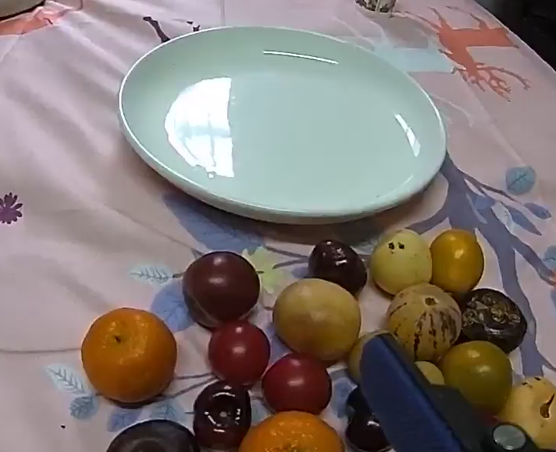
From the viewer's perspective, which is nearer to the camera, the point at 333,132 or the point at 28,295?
the point at 28,295

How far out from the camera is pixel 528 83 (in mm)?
490

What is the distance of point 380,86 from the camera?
0.417m

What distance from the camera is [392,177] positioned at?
1.122 feet

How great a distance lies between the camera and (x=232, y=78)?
412 millimetres

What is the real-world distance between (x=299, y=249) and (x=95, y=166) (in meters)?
0.157

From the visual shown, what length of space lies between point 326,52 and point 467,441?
0.416m

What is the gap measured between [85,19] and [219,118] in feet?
0.892

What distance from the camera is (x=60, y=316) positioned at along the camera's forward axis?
23.4cm

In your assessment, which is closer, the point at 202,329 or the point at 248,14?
the point at 202,329

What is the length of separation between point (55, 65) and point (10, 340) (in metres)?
0.309

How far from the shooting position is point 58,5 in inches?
20.72

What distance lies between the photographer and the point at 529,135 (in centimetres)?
41.8

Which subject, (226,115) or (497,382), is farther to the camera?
(226,115)

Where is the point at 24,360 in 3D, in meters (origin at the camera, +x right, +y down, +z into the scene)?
(-0.127, 0.072, 0.212)

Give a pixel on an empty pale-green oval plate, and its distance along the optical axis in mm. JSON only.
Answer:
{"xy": [280, 121], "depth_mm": 377}

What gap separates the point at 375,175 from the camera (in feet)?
1.129

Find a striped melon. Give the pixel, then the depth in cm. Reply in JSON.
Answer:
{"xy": [424, 323], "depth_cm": 23.0}

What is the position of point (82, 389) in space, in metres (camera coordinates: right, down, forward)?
(-0.093, 0.082, 0.210)
